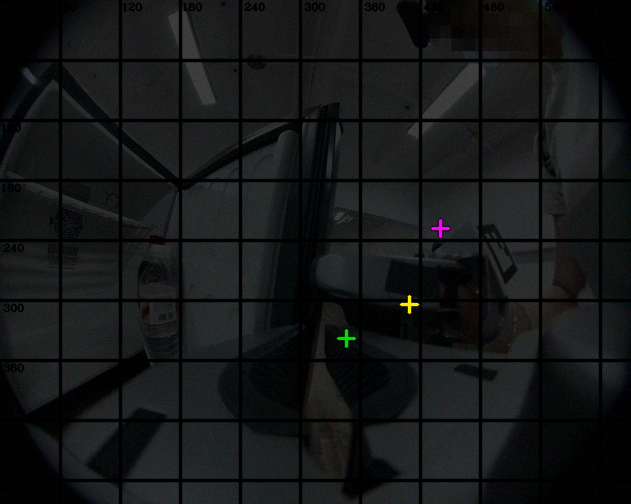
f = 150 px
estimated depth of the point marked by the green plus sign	0.09 m
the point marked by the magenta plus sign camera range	2.63 m
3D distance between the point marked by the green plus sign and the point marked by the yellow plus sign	0.04 m
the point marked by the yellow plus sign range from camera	0.07 m
